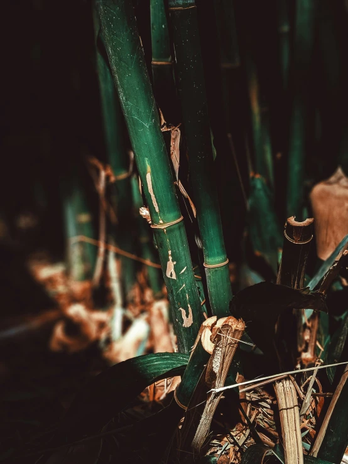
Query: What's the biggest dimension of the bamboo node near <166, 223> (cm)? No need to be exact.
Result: 4 cm, roughly.
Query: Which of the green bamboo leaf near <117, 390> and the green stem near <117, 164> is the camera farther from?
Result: The green stem is farther.
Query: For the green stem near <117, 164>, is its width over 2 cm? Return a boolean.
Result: true
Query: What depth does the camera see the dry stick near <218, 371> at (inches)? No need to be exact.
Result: About 30 in.
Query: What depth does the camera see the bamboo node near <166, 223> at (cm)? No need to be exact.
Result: Maybe 80 cm.
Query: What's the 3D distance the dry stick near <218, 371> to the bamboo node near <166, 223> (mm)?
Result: About 194 mm, straight-line.
